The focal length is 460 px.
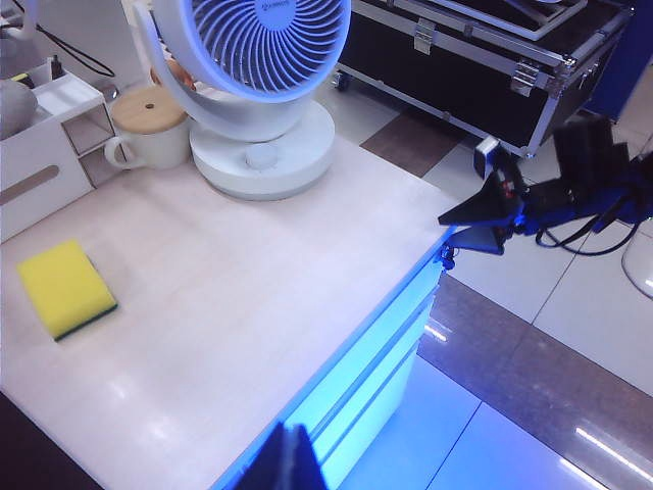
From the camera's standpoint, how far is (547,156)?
1.936 meters

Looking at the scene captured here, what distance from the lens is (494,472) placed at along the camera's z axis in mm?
1151

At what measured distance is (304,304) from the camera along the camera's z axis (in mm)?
530

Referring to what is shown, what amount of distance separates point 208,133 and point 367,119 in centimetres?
151.2

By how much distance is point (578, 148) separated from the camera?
53.6cm

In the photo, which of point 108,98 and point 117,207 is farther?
point 108,98

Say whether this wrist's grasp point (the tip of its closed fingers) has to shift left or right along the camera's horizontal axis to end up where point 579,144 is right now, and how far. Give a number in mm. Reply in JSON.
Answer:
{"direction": "right", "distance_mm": 288}

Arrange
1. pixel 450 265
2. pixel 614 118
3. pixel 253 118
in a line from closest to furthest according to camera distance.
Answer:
1. pixel 253 118
2. pixel 450 265
3. pixel 614 118

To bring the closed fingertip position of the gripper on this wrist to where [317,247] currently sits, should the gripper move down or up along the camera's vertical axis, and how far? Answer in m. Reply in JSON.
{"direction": "up", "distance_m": 0.036}

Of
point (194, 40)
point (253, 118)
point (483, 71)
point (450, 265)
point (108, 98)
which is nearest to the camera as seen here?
point (194, 40)

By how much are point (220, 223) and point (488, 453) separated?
960mm

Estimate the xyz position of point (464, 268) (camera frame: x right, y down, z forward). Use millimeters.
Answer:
(436, 76, 1561)

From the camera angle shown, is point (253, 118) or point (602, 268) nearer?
point (253, 118)

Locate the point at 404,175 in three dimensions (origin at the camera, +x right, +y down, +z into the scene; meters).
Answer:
(0.102, -0.105, 0.680)

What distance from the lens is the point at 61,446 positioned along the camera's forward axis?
42.4 cm

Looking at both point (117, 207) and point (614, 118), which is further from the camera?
point (614, 118)

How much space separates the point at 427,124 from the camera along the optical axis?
205.1 cm

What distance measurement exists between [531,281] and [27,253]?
55.76 inches

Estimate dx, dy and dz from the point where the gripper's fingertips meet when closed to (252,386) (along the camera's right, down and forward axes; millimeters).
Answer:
(-74, 103, 372)

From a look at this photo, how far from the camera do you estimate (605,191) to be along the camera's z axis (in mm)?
522

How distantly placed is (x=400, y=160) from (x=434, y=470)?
1.160 m

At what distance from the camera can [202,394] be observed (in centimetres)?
46.0

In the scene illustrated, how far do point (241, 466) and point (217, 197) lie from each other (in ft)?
1.141

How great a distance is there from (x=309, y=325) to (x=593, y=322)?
125.6 cm

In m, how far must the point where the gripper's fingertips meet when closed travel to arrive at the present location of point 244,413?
0.383

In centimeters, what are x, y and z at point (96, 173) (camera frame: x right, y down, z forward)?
(-32.3, -9.9, 63.0)

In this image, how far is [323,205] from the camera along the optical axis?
635 mm
